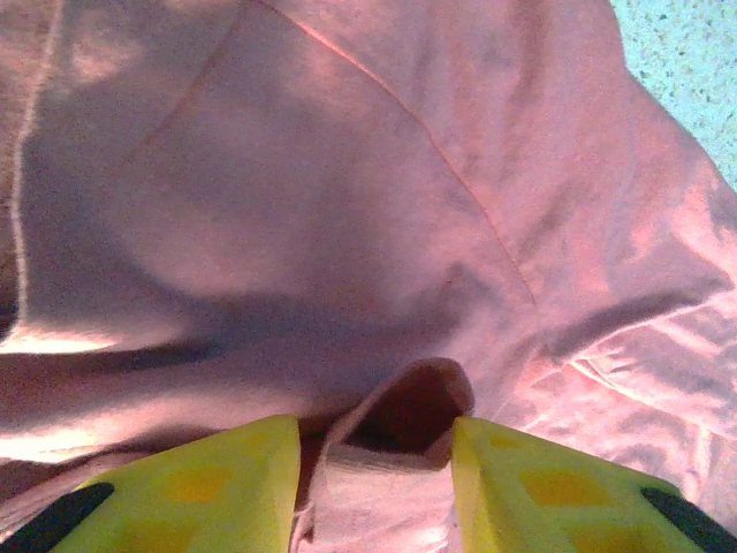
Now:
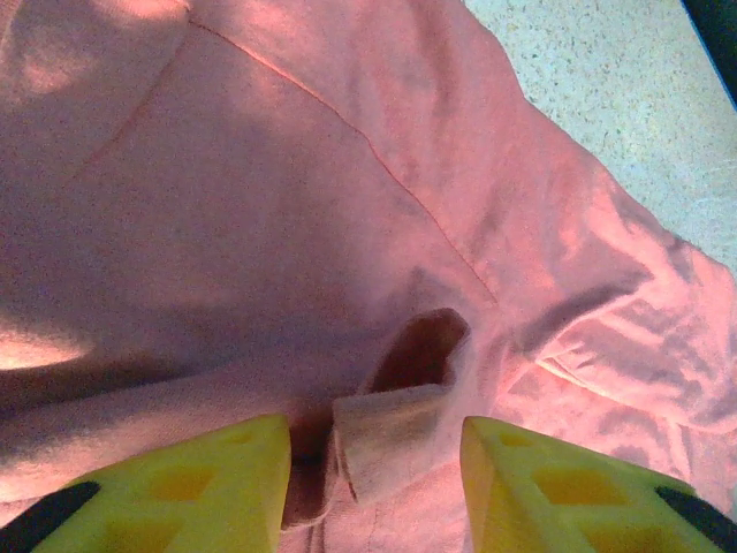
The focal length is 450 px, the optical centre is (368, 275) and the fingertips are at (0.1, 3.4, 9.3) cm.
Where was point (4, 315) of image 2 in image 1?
[45, 319]
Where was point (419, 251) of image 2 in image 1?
[463, 247]
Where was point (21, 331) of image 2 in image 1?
[61, 329]
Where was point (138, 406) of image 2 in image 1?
[160, 386]
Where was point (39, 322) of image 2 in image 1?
[76, 317]
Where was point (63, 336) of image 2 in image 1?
[97, 331]
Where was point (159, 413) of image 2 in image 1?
[180, 394]
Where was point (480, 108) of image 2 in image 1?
[569, 93]
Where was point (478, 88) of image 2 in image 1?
[572, 68]
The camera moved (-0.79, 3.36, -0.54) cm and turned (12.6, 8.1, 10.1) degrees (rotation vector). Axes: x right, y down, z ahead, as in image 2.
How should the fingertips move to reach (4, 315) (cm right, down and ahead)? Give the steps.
Match in image 1: (45, 319)
Lens distortion: small
Corrected for the turn = (45, 319) rotated by (-12.6, -8.1, -10.1) degrees = (-65, 511)
Shift in y = 511 - 315 = 196 px
Pixels from centre = 511 - 275 = 236 px
Depth = (focal length * move down - pixels from centre * move ahead) / shift = (450 * 3.36 - 236 * (-0.54)) / 196 = (1512 - (-127.44)) / 196 = 1639.44 / 196 = 8.4 cm
Right of the camera = (x - centre x) * depth / focal length = (4 - 368) * 8.4 / 450 = -6.8 cm
Down from the camera = (y - centre y) * depth / focal length = (315 - 275) * 8.4 / 450 = 0.7 cm
Offset = (right, down, depth) - fingertips = (-6.8, 0.7, 8.4) - (0.1, 3.4, 9.3) = (-6.9, -2.7, -0.9) cm
Between the fingers? no
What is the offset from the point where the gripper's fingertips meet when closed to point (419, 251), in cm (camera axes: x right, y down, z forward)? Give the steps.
Match in image 1: (463, 247)
Lens distortion: small
Corrected for the turn = (463, 247) rotated by (-12.6, -8.1, -10.1) degrees = (401, 335)
Shift in y = 335 - 251 = 84 px
Pixels from centre = 335 - 275 = 60 px
Depth = (focal length * move down - pixels from centre * move ahead) / shift = (450 * 3.36 - 60 * (-0.54)) / 84 = (1512 - (-32.4)) / 84 = 1544.4 / 84 = 18.4 cm
Right of the camera = (x - centre x) * depth / focal length = (419 - 368) * 18.4 / 450 = 2.1 cm
Down from the camera = (y - centre y) * depth / focal length = (251 - 275) * 18.4 / 450 = -1.0 cm
Offset = (right, down, depth) - fingertips = (2.1, -1.0, 18.4) - (0.1, 3.4, 9.3) = (2.0, -4.4, 9.1) cm
Between the fingers? no
